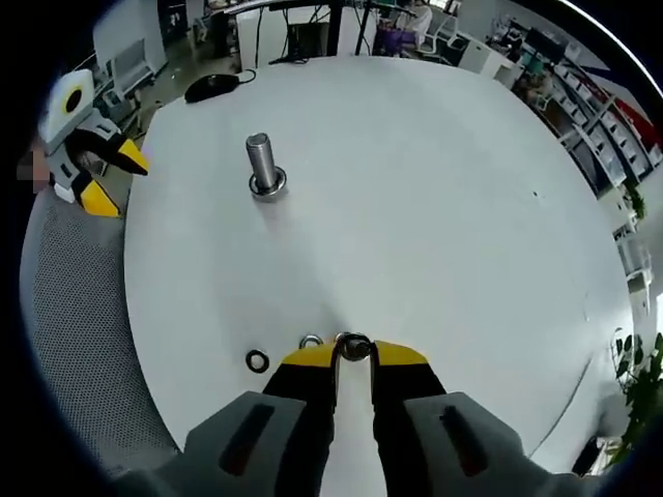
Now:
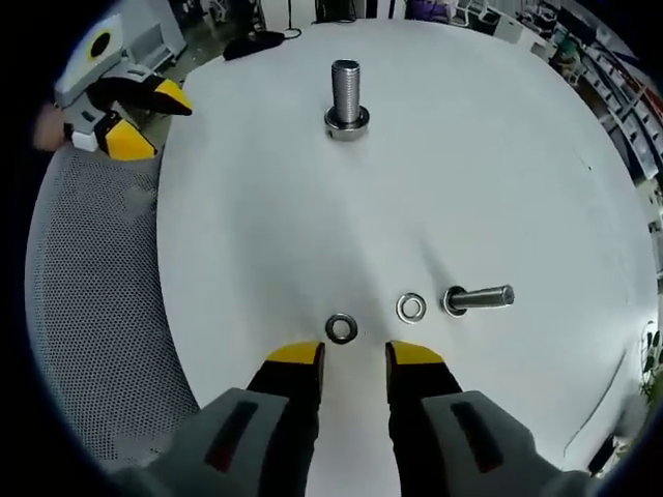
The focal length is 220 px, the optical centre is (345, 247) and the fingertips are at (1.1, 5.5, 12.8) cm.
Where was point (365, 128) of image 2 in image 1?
[284, 190]
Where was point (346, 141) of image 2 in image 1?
[268, 202]
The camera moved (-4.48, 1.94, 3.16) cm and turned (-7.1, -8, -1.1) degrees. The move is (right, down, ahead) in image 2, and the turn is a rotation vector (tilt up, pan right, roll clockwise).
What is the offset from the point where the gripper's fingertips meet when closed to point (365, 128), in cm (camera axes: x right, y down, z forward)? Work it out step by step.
Match in image 1: (284, 190)
Lens distortion: too large to triangulate
Depth by eye ≈ 15.6 cm
Right of the camera ≈ 1.6 cm
Down from the camera ≈ -9.4 cm
From the fingertips = (right, down, depth) - fingertips = (1.6, -9.4, 15.6) - (1.1, 5.5, 12.8) = (0.5, -14.9, 2.8) cm
Would closing now pinch that exact spot? no
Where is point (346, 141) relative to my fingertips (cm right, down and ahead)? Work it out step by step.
Match in image 1: (268, 202)
Lens distortion: too large to triangulate
Depth by eye ≈ 16.7 cm
Right of the camera ≈ 0.1 cm
Down from the camera ≈ -8.8 cm
From the fingertips = (right, down, depth) - fingertips = (0.1, -8.8, 16.7) - (1.1, 5.5, 12.8) = (-1.0, -14.3, 3.9) cm
Would closing now pinch that exact spot? no
